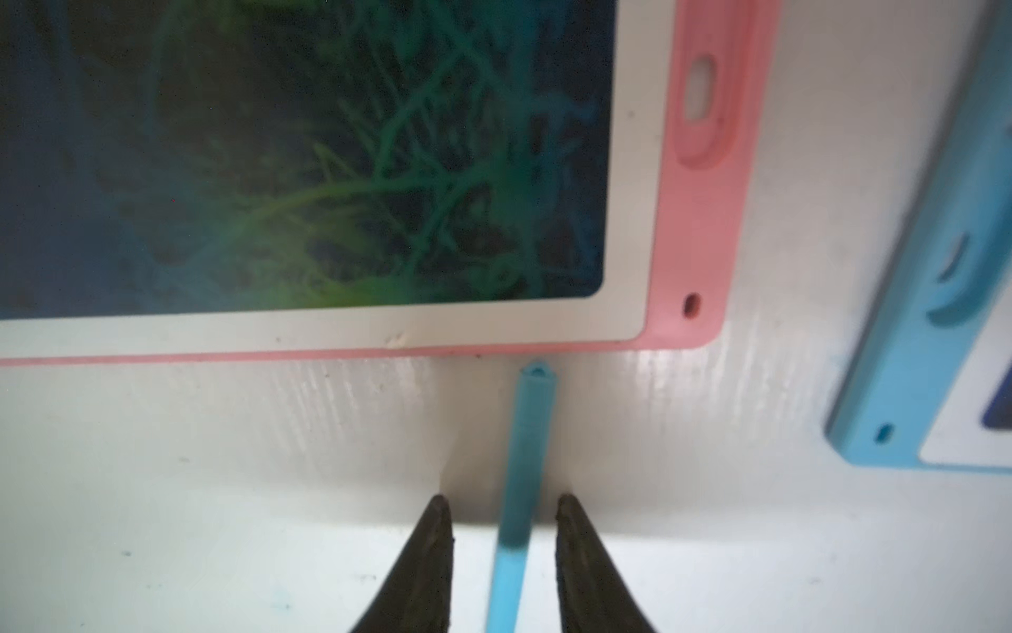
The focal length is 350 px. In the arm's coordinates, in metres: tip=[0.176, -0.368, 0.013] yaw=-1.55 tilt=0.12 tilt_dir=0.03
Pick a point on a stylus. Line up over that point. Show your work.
Stylus: pixel (521, 466)
Spot straight below the gripper: (504, 514)
Gap right in the image ≈ 0.004 m
Gap up in the image ≈ 0.017 m
Image right, in the arm's axes = (cos(yaw), sin(yaw)) = (cos(-1.55), sin(-1.55)) = (0.021, -1.000)
Image up, in the arm's axes = (-sin(yaw), cos(yaw)) = (1.000, 0.021)
Move = gap right × image right + gap up × image up = 0.004 × (0.021, -1.000) + 0.017 × (1.000, 0.021) = (0.017, -0.004) m
Target = tip + move = (0.176, -0.368) + (0.017, -0.004) = (0.193, -0.372) m
Distance to move = √(0.017² + (-0.004)²) = 0.017 m
Lined up before moving (within 0.02 m)? 0.017 < 0.02, so yes
